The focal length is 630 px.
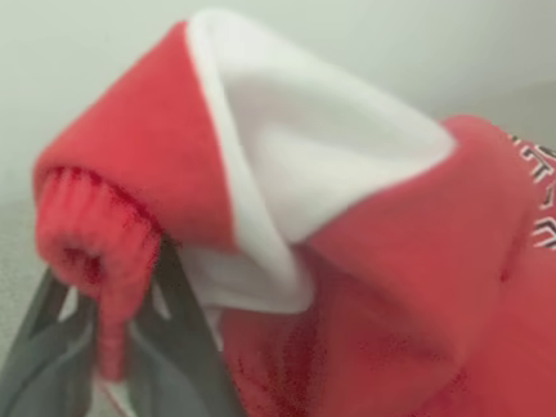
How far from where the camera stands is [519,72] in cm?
77.0

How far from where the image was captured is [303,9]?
1.842ft

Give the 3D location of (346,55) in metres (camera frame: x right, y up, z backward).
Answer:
(0.060, 0.140, -0.616)

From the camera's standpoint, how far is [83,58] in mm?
461

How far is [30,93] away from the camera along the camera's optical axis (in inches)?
17.65

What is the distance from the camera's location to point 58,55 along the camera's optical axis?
448 millimetres

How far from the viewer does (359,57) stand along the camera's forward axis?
2.050ft

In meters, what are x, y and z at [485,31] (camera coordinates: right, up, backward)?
(0.202, 0.178, -0.709)

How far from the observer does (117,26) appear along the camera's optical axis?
0.466 m

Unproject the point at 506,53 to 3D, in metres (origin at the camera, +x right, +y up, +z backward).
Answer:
(0.231, 0.162, -0.744)

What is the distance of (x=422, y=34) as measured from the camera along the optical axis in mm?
659

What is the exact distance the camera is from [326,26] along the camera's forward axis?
586mm
